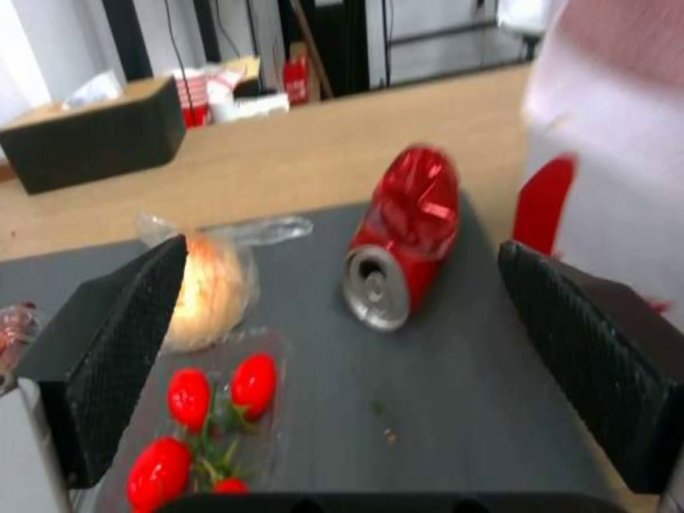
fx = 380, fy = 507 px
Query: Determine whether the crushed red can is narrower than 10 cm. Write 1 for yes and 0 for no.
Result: 1
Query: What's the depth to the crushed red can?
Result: 29.2 cm.
